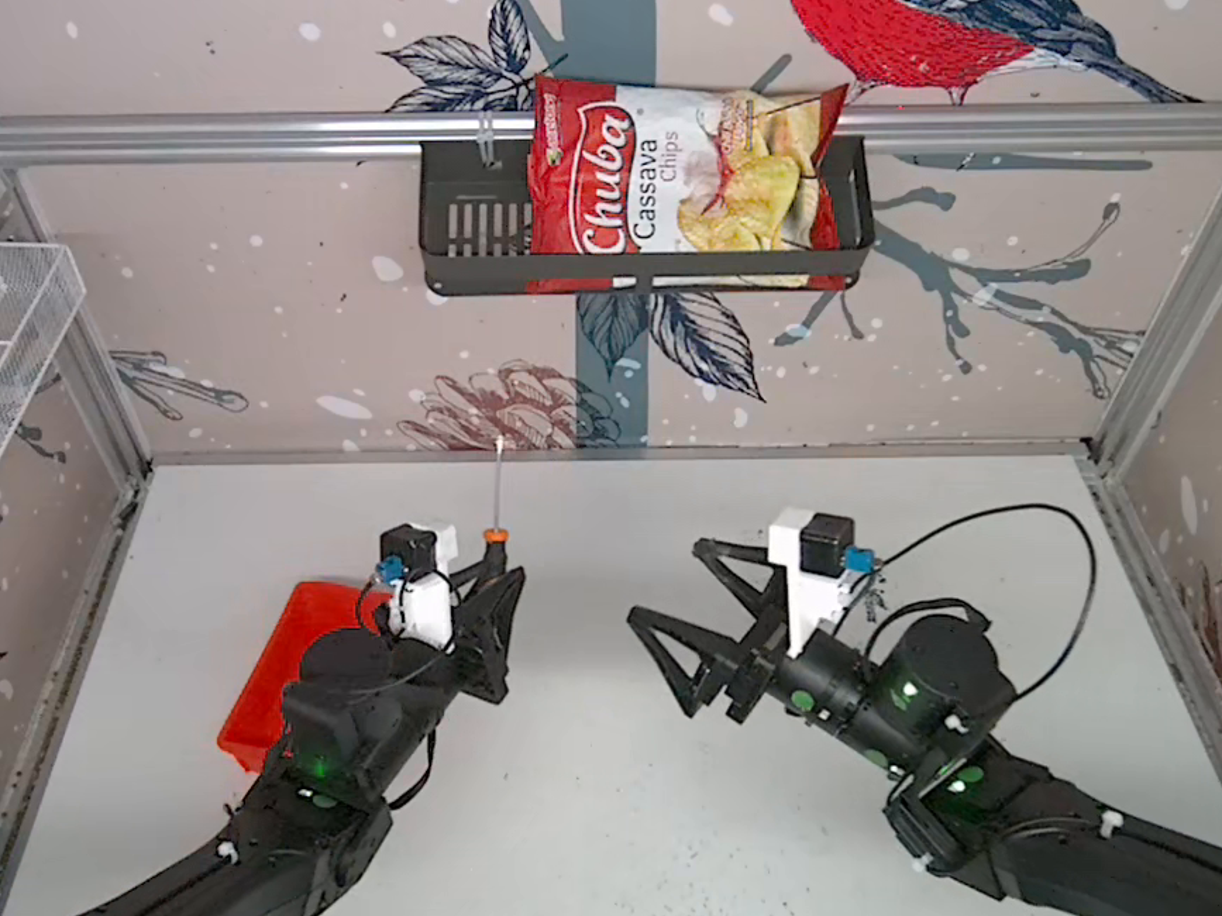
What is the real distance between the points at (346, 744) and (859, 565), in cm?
33.4
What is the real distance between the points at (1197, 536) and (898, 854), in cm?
53.2
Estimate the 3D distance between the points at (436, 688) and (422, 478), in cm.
57.4
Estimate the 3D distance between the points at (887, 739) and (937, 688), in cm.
8.1
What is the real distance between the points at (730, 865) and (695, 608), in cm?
28.1
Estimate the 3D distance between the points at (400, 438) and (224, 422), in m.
0.210
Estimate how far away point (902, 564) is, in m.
0.631
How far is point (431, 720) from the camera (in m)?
0.718
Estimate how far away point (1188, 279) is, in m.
1.078
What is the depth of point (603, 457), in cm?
127.3
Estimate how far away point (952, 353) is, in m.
1.182
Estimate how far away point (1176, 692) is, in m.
1.025
